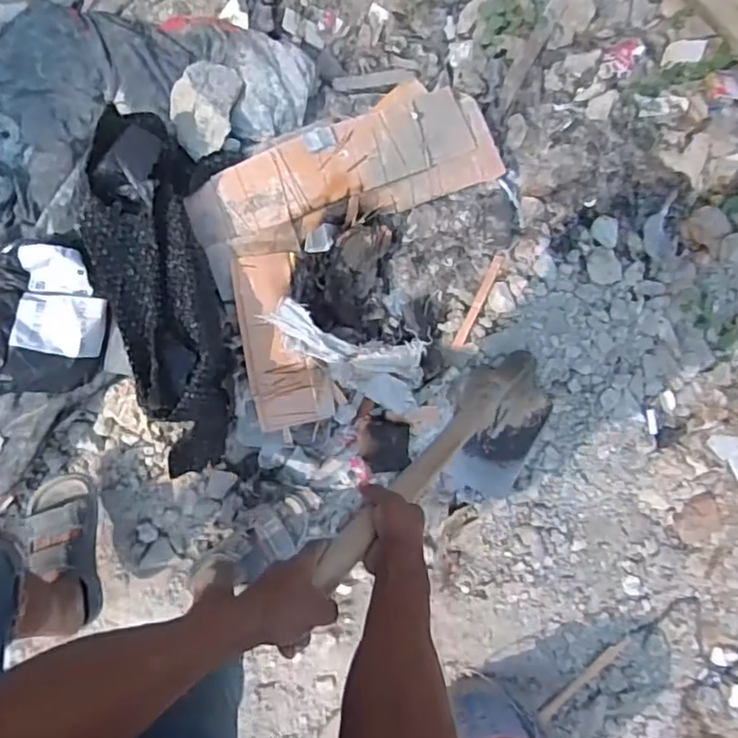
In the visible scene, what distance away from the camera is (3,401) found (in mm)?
1065

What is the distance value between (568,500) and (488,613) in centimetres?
29.5

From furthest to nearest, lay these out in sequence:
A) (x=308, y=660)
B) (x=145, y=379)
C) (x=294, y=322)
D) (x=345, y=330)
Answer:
(x=308, y=660)
(x=345, y=330)
(x=294, y=322)
(x=145, y=379)

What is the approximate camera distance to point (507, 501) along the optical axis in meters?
1.26

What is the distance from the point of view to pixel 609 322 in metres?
1.25

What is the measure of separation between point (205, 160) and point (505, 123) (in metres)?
0.59

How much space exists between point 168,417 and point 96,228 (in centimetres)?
30.4

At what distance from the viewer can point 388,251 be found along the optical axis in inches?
46.26

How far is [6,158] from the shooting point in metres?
1.05

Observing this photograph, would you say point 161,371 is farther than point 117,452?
No

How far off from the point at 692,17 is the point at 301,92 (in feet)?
2.81

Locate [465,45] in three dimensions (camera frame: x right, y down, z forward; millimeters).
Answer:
(192, -643, 1210)

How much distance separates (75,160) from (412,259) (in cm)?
61.8

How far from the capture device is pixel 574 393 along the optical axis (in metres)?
1.25

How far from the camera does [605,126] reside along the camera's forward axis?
48.90 inches

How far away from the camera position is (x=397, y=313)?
1.18m

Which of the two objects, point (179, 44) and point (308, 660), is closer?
point (179, 44)

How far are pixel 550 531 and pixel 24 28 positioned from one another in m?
1.35

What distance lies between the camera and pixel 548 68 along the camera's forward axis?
124.1 centimetres

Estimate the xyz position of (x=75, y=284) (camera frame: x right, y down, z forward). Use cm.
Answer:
(-48.4, -14.0, 100.5)

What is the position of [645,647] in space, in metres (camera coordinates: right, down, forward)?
(0.632, 0.636, 1.392)

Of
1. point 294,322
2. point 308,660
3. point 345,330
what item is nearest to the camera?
point 294,322

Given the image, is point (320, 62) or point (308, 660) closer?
point (320, 62)
